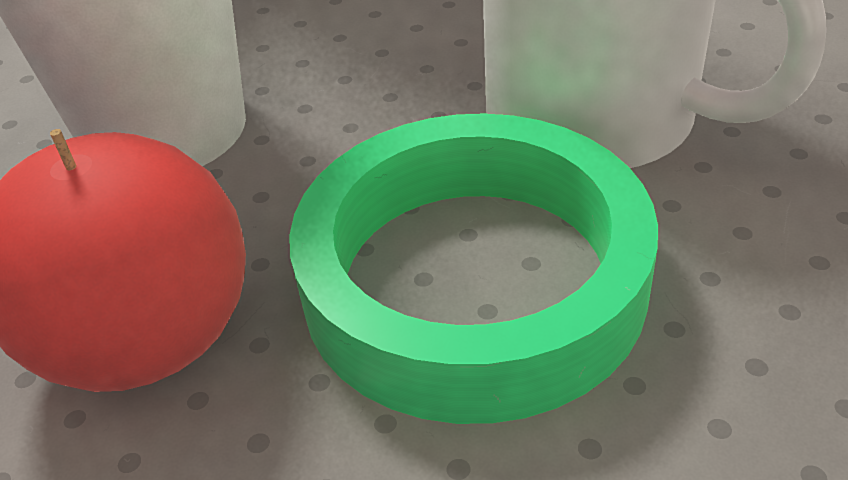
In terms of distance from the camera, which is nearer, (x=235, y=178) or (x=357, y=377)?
(x=357, y=377)

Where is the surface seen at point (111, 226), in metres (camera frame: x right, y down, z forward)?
(-0.070, -0.003, 0.194)

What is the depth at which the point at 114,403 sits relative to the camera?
0.230 meters

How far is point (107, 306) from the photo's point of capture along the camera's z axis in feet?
0.636

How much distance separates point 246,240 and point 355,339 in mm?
79

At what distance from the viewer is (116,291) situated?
0.194 meters

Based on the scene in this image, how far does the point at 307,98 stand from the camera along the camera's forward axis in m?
0.329

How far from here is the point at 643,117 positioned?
0.272 metres

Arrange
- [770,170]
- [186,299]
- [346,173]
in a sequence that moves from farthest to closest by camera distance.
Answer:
[770,170] > [346,173] > [186,299]

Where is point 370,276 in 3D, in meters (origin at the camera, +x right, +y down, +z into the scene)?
(-0.016, 0.011, 0.257)

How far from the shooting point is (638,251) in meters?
0.223

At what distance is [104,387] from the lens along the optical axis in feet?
0.694

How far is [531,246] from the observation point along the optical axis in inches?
10.30

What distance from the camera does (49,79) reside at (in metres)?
0.272

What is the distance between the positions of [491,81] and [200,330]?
0.135 m

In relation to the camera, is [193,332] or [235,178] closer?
[193,332]

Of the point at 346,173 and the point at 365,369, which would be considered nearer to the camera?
the point at 365,369

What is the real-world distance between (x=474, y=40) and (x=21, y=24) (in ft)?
0.558

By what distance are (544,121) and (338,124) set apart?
0.079 m

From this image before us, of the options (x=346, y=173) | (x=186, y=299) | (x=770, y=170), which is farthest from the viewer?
(x=770, y=170)

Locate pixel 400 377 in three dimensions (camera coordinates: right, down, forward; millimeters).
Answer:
(-6, 34, 210)

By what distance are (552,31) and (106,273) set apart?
0.469 feet

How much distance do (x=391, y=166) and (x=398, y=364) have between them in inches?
3.00
